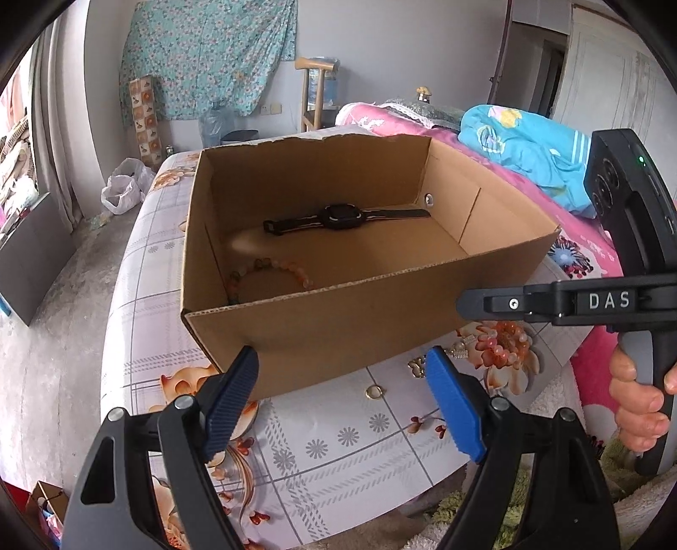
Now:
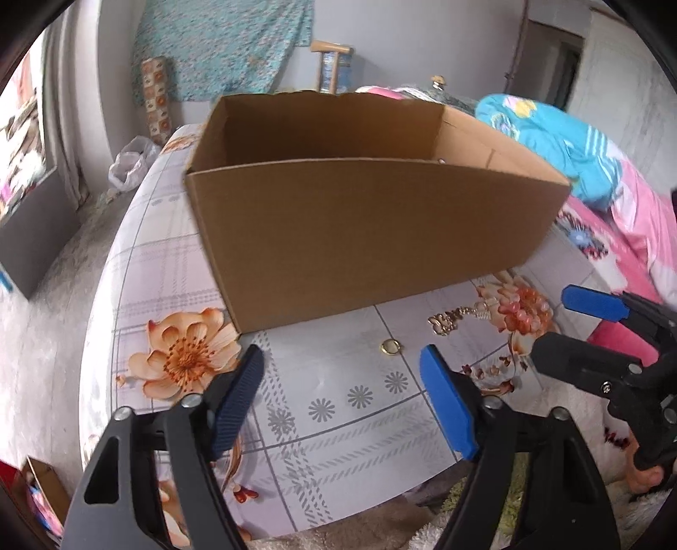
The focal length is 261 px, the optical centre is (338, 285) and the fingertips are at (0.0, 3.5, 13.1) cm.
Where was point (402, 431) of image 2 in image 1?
[384, 463]
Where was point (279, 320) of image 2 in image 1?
[280, 390]
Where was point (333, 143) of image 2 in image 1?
[320, 186]
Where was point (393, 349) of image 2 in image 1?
[376, 394]
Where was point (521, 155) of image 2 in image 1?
[508, 195]
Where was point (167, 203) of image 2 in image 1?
[163, 251]
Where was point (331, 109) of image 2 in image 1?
[315, 153]
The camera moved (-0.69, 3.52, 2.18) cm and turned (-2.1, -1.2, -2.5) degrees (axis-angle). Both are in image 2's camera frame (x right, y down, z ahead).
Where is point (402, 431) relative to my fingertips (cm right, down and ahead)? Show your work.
Same point in image 1: (384, 463)
Lens distortion: large, but it mostly cancels out here
Corrected for the turn = (384, 463) rotated by (2.1, 1.2, 2.5) degrees = (381, 452)
Disparity in x = 381 − 402 = -21 px
Pixels from centre = 381 − 338 = 43 px
Depth = (focal length × move right − pixels from centre × move ahead) / disparity = (261 × (-0.69) − 43 × 2.18) / (-21) = (-180.09 − 93.74) / (-21) = -273.83 / (-21) = 13.0 cm
Right of the camera ≈ 3.7 cm
Down from the camera ≈ 8.4 cm
From the fingertips = (right, down, depth) − fingertips = (3.7, 8.4, 13.0) − (0.0, 3.5, 13.1) = (3.7, 4.9, -0.1) cm
Between the fingers? no
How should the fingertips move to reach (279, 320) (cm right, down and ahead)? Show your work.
Same point in image 1: (280, 390)
Lens distortion: too large to triangulate
Depth ≈ 15.9 cm
Right of the camera = (x − centre x) × depth / focal length = (279 − 338) × 15.9 / 261 = -3.6 cm
Down from the camera = (y − centre y) × depth / focal length = (320 − 285) × 15.9 / 261 = 2.1 cm
From the fingertips = (right, down, depth) − fingertips = (-3.6, 2.1, 15.9) − (0.0, 3.5, 13.1) = (-3.6, -1.4, 2.8) cm
Between the fingers? no
